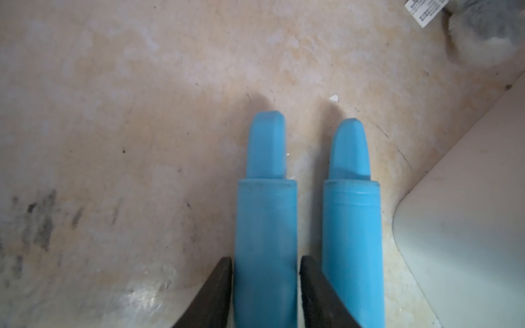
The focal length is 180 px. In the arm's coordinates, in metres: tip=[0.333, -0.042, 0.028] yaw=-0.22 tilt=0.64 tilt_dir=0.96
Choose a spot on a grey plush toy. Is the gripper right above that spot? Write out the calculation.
Grey plush toy: pixel (480, 17)
Where the gripper would land: (265, 266)
Gap right in the picture ~ 0.169 m
Gap up in the picture ~ 0.161 m
Picture right, in the arm's axes = (cos(yaw), sin(yaw)) = (cos(-0.22), sin(-0.22)) = (0.976, -0.218)
Picture up, in the arm's axes = (-sin(yaw), cos(yaw)) = (0.218, 0.976)
Move = gap right * picture right + gap up * picture up = 0.169 * (0.976, -0.218) + 0.161 * (0.218, 0.976) = (0.200, 0.120) m
New position = tip + move = (0.333, -0.042) + (0.200, 0.120) = (0.533, 0.078) m
Length of the move = sqrt(0.200**2 + 0.120**2) = 0.233 m
Lined up (within 0.02 m)? 0.233 >= 0.02, so no
